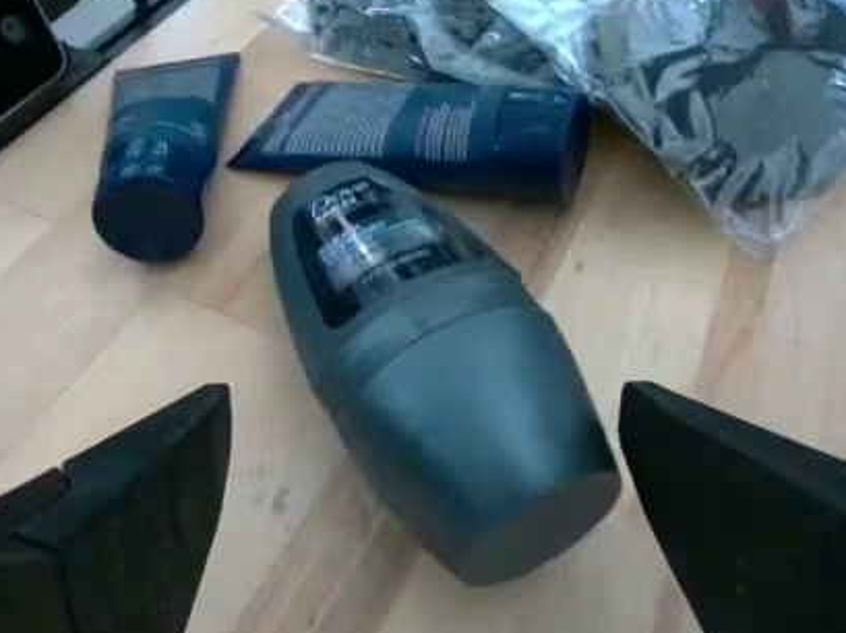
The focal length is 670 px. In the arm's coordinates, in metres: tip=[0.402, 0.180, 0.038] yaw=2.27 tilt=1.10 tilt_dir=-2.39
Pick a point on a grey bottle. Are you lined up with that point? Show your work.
Grey bottle: pixel (416, 367)
Going straight down, the gripper lands at: (424, 409)
Error right in the image: about 0.000 m
Error up in the image: about 0.006 m
Image right, in the arm's axes = (cos(yaw), sin(yaw)) = (cos(2.27), sin(2.27)) = (-0.644, 0.765)
Image up, in the arm's axes = (-sin(yaw), cos(yaw)) = (-0.765, -0.644)
Move = error right * image right + error up * image up = 0.000 * (-0.644, 0.765) + 0.006 * (-0.765, -0.644) = (-0.005, -0.004) m
New position = tip + move = (0.402, 0.180) + (-0.005, -0.004) = (0.397, 0.176) m
Length of the move = sqrt((-0.005)^2 + (-0.004)^2) = 0.006 m
Lined up (within 0.02 m)? 0.006 < 0.02, so yes
